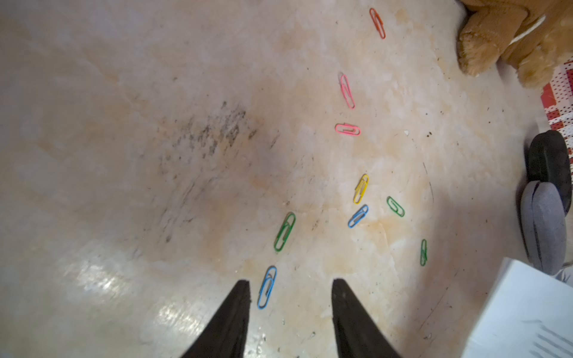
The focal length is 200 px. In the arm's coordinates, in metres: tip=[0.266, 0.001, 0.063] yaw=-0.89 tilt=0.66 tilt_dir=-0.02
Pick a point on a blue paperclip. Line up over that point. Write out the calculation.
Blue paperclip: at (267, 286)
Spot straight below the gripper: (255, 253)
Error right in the picture ≈ 0.010 m
Error up in the picture ≈ -0.025 m
Picture right, in the arm's axes = (cos(yaw), sin(yaw)) = (cos(-0.89), sin(-0.89)) = (0.629, -0.777)
Picture up, in the arm's axes = (-sin(yaw), cos(yaw)) = (0.777, 0.629)
Move = error right × picture right + error up × picture up = 0.010 × (0.629, -0.777) + (-0.025) × (0.777, 0.629) = (-0.013, -0.023) m
New position = tip + move = (0.266, 0.001) + (-0.013, -0.023) = (0.253, -0.022) m
Length of the move = √((-0.013)² + (-0.023)²) = 0.026 m
Lined up to begin with (within 0.02 m)? 0.026 ≥ 0.02, so no
